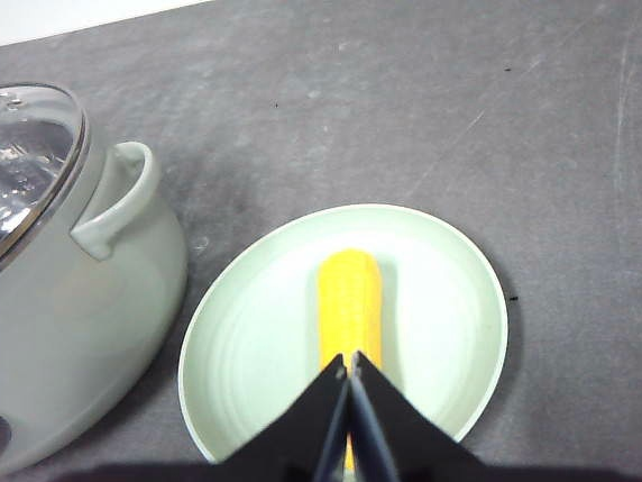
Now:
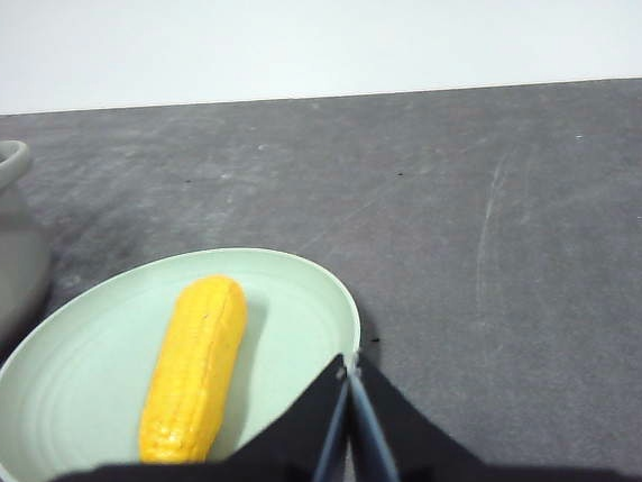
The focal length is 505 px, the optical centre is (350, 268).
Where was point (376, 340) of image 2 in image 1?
[515, 299]
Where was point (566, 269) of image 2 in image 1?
out of view
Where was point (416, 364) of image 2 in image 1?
[561, 325]
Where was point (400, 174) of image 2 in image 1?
[507, 70]
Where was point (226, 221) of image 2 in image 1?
[328, 157]
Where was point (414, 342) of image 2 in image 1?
[555, 298]
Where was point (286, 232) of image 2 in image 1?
[394, 165]
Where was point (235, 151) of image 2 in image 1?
[315, 56]
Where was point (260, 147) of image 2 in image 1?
[342, 48]
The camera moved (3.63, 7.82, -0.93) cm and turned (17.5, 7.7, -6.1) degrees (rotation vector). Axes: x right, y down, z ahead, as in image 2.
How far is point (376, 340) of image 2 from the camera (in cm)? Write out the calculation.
In image 1: (515, 299)
Lens distortion: small
With the camera's turn undone = (515, 299) rotated by (-17.5, -7.7, 6.1) degrees = (439, 473)
Parallax in y = 473 - 340 = 133 px
Pixels from centre = 473 - 268 = 205 px
Depth = (focal length × move down - pixels from centre × move ahead) / parallax = (505 × 7.82 - 205 × (-0.93)) / 133 = (3949.1 - (-190.65)) / 133 = 4139.75 / 133 = 31.1 cm
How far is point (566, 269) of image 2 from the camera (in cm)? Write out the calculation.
In image 1: out of view, so can't triangulate
Depth ≈ 35.7 cm
